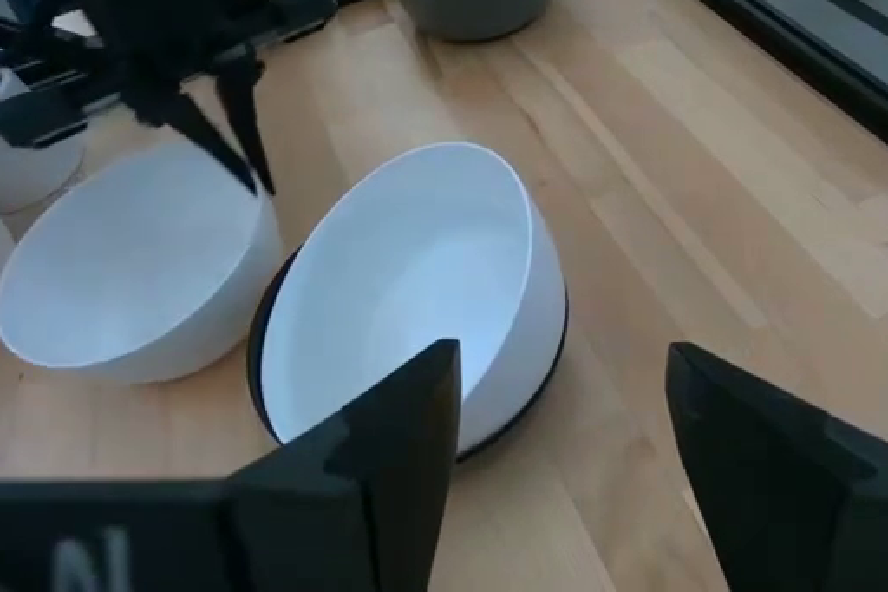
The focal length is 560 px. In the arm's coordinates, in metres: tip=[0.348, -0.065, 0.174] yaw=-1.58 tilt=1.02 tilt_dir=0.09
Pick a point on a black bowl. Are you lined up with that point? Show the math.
Black bowl: pixel (255, 360)
Spot straight below the gripper: (609, 563)
Gap right in the image ≈ -0.162 m
Gap up in the image ≈ 0.086 m
Image right, in the arm's axes = (cos(yaw), sin(yaw)) = (cos(-1.58), sin(-1.58)) = (-0.009, -1.000)
Image up, in the arm's axes = (-sin(yaw), cos(yaw)) = (1.000, -0.009)
Move = gap right × image right + gap up × image up = -0.162 × (-0.009, -1.000) + 0.086 × (1.000, -0.009) = (0.087, 0.161) m
New position = tip + move = (0.348, -0.065) + (0.087, 0.161) = (0.435, 0.096) m
Distance to move = √(0.087² + 0.161²) = 0.183 m
Lined up (within 0.02 m)? 0.183 ≥ 0.02, so no
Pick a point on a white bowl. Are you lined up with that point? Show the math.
White bowl: pixel (404, 297)
Spot straight below the gripper: (609, 563)
Gap right in the image ≈ -0.097 m
Gap up in the image ≈ 0.130 m
Image right, in the arm's axes = (cos(yaw), sin(yaw)) = (cos(-1.58), sin(-1.58)) = (-0.009, -1.000)
Image up, in the arm's axes = (-sin(yaw), cos(yaw)) = (1.000, -0.009)
Move = gap right × image right + gap up × image up = -0.097 × (-0.009, -1.000) + 0.130 × (1.000, -0.009) = (0.131, 0.096) m
New position = tip + move = (0.348, -0.065) + (0.131, 0.096) = (0.479, 0.031) m
Distance to move = √(0.131² + 0.096²) = 0.162 m
Lined up (within 0.02 m)? 0.162 ≥ 0.02, so no
